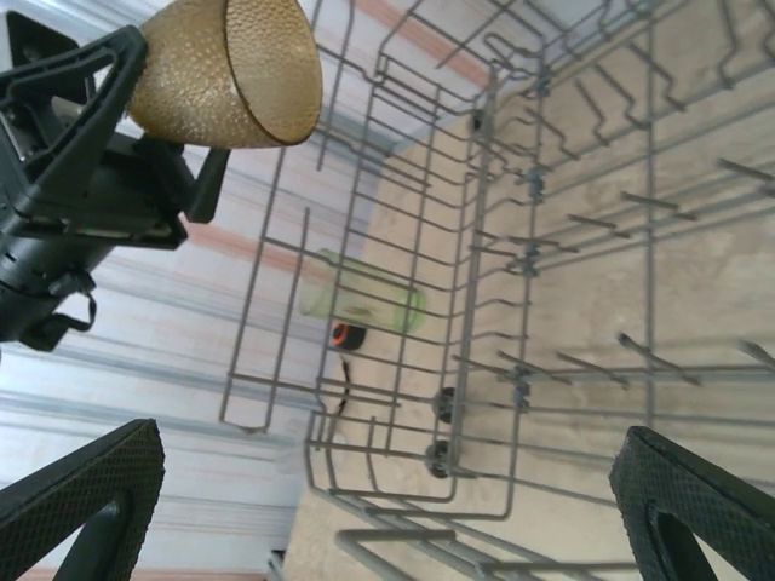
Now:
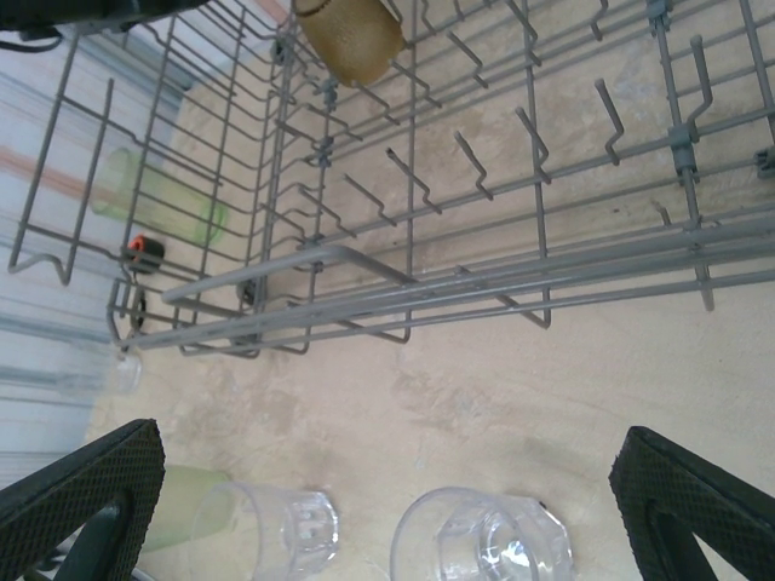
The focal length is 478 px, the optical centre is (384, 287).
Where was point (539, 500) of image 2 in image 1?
out of view
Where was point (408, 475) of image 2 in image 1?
out of view
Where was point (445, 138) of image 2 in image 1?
[700, 248]
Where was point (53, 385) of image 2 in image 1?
[276, 445]
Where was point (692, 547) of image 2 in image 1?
on the gripper
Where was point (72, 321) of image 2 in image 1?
hidden
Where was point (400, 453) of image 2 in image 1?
out of view
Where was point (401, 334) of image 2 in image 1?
hidden
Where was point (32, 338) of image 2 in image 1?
[259, 403]
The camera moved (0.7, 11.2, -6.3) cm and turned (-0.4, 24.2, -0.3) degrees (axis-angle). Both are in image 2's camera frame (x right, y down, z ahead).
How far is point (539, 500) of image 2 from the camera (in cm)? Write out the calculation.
Match in image 1: out of view, so can't triangulate
Depth ≈ 31.0 cm
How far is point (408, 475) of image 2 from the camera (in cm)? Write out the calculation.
Match in image 1: out of view, so can't triangulate
Depth ≈ 37.1 cm
